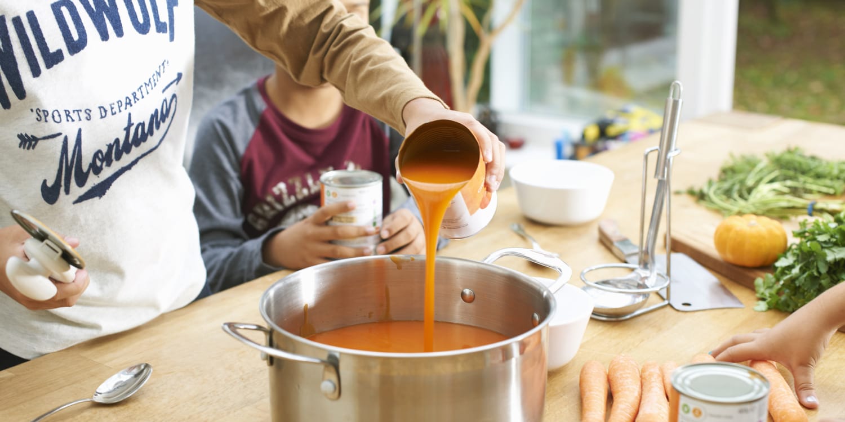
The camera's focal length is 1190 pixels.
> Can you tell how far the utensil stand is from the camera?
approx. 137 centimetres
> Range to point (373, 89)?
approx. 131 centimetres
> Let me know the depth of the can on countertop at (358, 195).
approx. 138 centimetres
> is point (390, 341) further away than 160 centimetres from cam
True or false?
false
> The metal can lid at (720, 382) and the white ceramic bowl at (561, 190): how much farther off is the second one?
approx. 60 centimetres
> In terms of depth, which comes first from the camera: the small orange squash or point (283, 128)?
the small orange squash
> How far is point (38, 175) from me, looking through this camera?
approx. 123 centimetres
